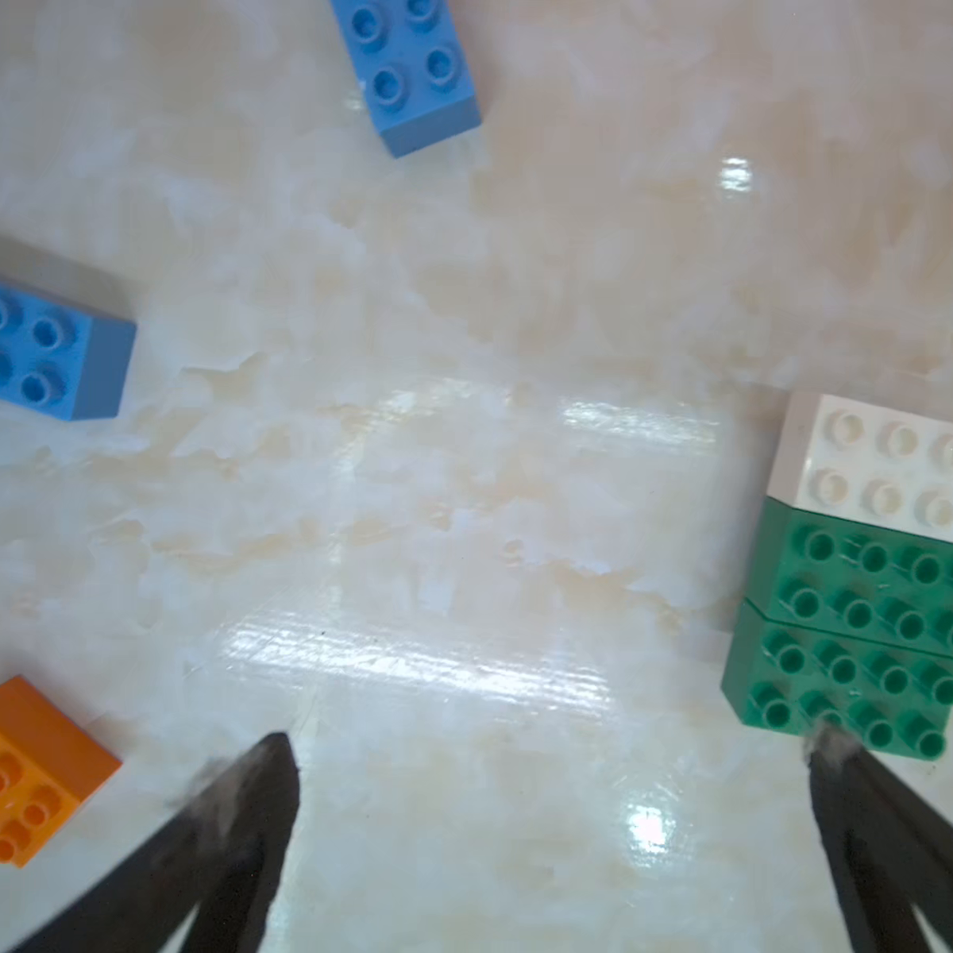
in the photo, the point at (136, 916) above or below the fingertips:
Below.
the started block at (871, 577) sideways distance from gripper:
Right 9.8 cm.
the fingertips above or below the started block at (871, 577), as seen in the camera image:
Below.
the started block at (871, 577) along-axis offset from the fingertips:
6.9 cm.
